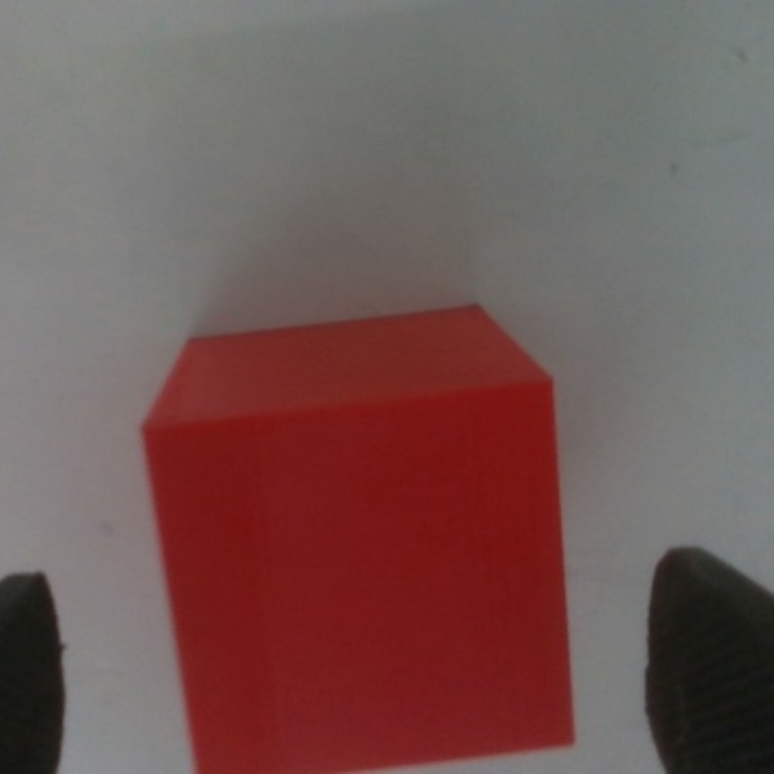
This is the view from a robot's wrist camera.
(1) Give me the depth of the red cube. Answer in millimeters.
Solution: 122 millimetres
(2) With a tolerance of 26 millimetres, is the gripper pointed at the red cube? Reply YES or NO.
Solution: YES
